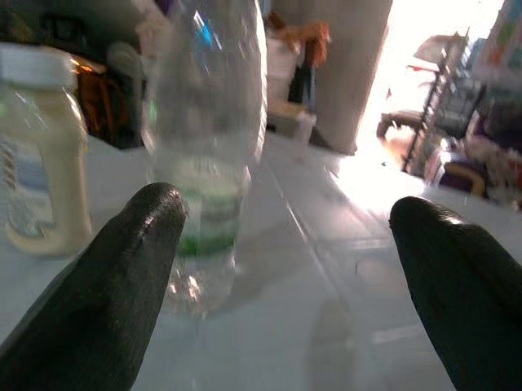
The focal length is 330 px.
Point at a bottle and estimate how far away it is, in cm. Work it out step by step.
Pixel: (44, 136)
Endpoints: (38, 48), (49, 254)
Size in pixels = √((49 − 38)² + (254 − 48)²) = 206 px
Actual size ≈ 13.1 cm
Depth = focal length × actual size ÷ size in pixels = 330 × 13.1 ÷ 206 = 21.0 cm
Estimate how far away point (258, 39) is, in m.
0.172
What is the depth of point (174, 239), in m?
0.093
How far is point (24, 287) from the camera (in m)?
0.208
